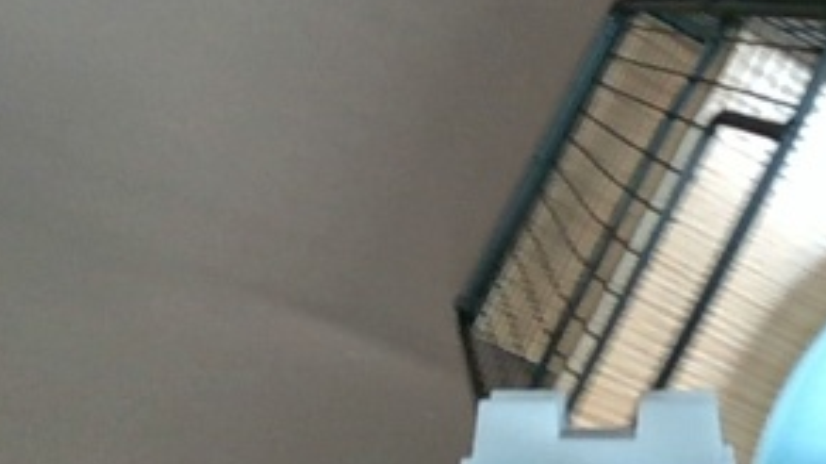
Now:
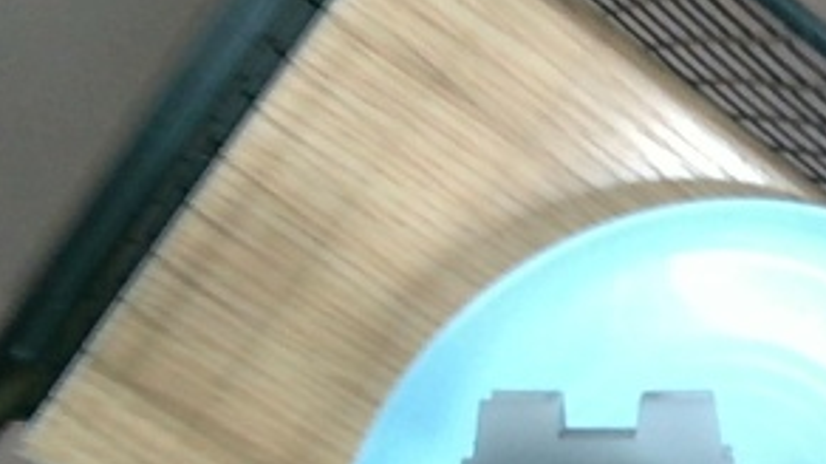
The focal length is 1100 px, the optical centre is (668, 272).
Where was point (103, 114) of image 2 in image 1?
[424, 184]
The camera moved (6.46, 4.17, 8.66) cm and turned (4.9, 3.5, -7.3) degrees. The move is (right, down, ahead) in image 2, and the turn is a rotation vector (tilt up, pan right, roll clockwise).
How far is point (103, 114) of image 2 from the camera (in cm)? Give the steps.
Match in image 1: (424, 184)
Lens distortion: small
With the camera's turn undone = (424, 184) rotated by (-4.9, -3.5, 7.3) degrees = (361, 243)
Disparity in x = 361 − 103 = 258 px
Pixels from centre = 361 − 668 = -307 px
Depth = (focal length × move right − pixels from centre × move ahead) / disparity = (1100 × 6.46 − (-307) × 8.66) / 258 = (7106 − (-2658.62)) / 258 = 9764.62 / 258 = 37.8 cm
